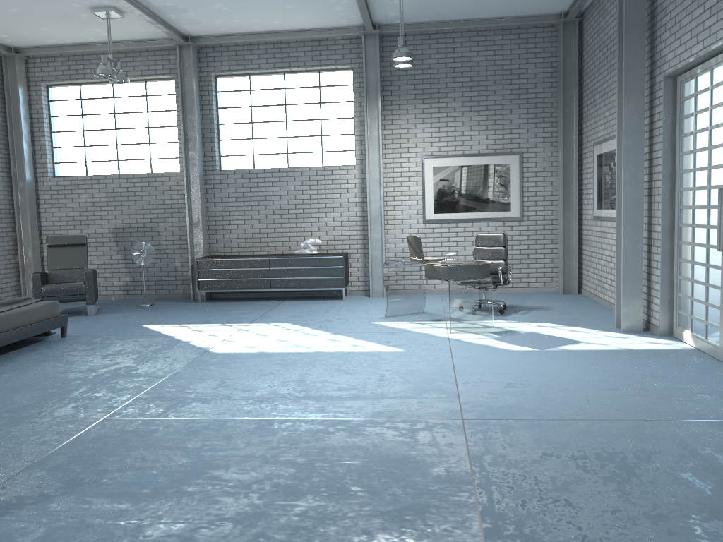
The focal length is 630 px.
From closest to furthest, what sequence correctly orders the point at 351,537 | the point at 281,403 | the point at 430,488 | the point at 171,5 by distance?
the point at 351,537 < the point at 430,488 < the point at 281,403 < the point at 171,5

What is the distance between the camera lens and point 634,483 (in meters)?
2.94

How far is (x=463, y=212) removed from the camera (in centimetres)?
946

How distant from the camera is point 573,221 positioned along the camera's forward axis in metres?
9.11

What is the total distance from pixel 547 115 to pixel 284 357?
579 centimetres

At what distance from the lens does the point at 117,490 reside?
9.96ft

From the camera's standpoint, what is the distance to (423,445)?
3483mm

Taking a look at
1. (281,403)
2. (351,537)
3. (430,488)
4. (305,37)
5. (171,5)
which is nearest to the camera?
(351,537)

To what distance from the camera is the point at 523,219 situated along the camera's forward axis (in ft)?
30.8

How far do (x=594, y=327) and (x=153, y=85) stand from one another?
7557mm

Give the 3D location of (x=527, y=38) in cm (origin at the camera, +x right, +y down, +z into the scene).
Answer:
(243, -340, 914)

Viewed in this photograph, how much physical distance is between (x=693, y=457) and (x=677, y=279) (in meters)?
3.16

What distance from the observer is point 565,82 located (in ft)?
29.3

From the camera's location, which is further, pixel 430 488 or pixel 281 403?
pixel 281 403

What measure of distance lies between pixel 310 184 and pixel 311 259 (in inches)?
48.7

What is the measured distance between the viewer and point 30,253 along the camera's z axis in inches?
395

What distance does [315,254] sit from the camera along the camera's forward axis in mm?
9417

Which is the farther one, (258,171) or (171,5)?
(258,171)

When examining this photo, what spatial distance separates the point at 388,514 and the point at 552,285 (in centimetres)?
734

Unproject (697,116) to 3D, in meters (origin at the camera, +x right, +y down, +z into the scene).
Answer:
(2.93, -1.35, 5.47)

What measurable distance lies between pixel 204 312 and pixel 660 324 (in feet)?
18.3

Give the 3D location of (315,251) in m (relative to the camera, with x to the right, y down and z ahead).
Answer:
(-0.68, -0.29, 9.40)

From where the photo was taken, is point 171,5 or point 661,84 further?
point 171,5
